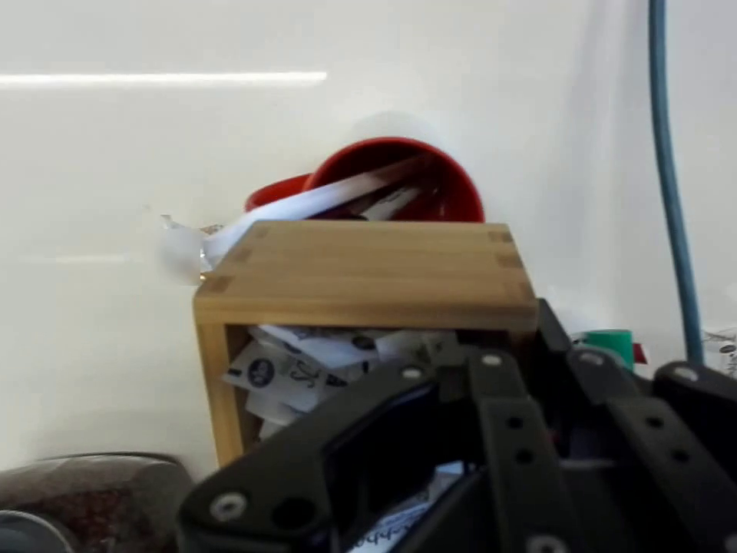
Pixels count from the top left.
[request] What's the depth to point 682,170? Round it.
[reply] about 36 centimeters
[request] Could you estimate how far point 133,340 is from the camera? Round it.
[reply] about 44 centimeters
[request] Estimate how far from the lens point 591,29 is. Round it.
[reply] about 33 centimeters
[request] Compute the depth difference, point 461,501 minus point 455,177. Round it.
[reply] about -21 centimeters
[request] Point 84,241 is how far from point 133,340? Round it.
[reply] about 8 centimeters
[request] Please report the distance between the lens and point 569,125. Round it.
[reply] about 35 centimeters
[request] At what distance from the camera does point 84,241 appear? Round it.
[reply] about 41 centimeters
